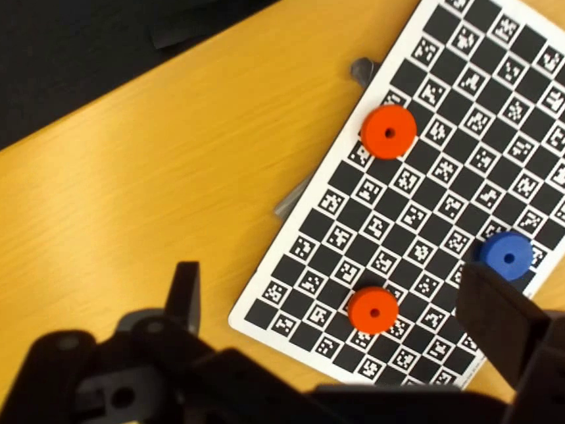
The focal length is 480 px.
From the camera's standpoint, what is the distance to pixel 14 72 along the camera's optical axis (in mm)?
1325

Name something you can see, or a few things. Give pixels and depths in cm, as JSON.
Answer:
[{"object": "checkered board", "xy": [530, 25], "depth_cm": 34.3}]

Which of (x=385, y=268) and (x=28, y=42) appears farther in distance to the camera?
(x=28, y=42)

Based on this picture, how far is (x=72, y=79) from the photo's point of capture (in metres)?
1.339

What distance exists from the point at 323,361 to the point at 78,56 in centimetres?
125.8

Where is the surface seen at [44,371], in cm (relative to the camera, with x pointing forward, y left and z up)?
(9.4, 4.8, -3.2)

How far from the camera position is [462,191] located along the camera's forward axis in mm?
364

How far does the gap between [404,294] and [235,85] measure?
0.665 feet

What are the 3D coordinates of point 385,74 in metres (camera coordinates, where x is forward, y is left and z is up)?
(0.338, -0.070, 0.094)

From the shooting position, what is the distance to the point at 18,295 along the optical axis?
0.371 m

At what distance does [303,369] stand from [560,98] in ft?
0.909

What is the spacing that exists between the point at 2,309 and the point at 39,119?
1147mm

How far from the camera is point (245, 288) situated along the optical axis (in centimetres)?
36.1

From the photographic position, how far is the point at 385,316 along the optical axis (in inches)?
14.56

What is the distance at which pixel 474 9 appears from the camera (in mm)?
336

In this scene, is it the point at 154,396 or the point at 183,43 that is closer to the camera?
the point at 154,396

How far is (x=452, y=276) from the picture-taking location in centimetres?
37.9

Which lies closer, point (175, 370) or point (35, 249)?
point (175, 370)
